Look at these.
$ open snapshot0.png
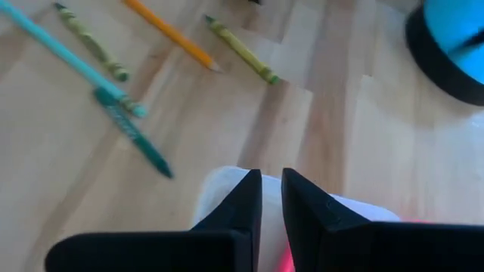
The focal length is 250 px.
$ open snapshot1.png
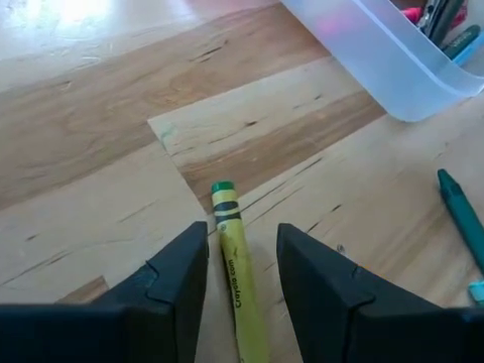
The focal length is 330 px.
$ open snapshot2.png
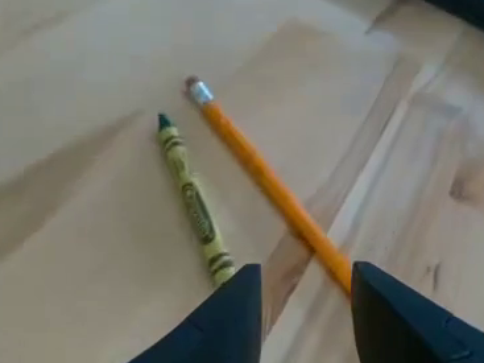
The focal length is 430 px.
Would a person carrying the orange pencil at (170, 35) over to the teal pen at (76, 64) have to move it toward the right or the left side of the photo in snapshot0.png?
left
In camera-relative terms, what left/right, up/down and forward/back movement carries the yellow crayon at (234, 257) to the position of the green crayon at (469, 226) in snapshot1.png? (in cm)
right 9.4 cm; up 0.6 cm; forward 2.7 cm
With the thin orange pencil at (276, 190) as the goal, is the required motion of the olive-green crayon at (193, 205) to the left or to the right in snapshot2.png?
right
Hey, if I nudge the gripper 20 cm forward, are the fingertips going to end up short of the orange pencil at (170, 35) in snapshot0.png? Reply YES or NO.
NO
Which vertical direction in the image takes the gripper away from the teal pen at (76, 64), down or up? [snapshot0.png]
down
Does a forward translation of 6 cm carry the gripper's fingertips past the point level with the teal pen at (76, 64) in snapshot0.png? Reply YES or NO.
NO
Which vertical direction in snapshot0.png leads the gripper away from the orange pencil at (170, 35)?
down
